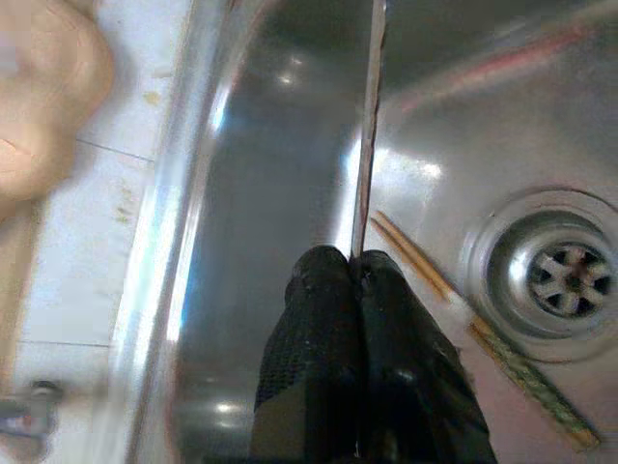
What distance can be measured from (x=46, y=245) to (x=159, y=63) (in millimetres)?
204

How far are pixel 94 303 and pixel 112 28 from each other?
0.859ft

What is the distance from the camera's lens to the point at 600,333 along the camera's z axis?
219 millimetres

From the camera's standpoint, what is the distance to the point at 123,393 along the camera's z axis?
0.36 meters

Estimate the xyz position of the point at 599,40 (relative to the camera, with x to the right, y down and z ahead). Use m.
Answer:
(0.167, -0.112, 0.225)

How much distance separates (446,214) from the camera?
1.001 feet

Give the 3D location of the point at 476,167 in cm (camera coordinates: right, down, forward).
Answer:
(12.3, -4.8, 29.1)

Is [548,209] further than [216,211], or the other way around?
[216,211]

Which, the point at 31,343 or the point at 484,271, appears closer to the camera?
the point at 484,271

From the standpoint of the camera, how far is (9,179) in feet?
1.06

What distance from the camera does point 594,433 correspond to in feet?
0.67

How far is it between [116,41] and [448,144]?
0.32 metres

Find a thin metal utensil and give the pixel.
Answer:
[368,125]

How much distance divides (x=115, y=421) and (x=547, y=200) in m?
0.40

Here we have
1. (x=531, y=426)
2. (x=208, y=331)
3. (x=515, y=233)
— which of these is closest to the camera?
(x=531, y=426)

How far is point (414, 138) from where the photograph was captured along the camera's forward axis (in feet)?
1.10

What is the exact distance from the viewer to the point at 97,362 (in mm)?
376

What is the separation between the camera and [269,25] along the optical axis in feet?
0.95
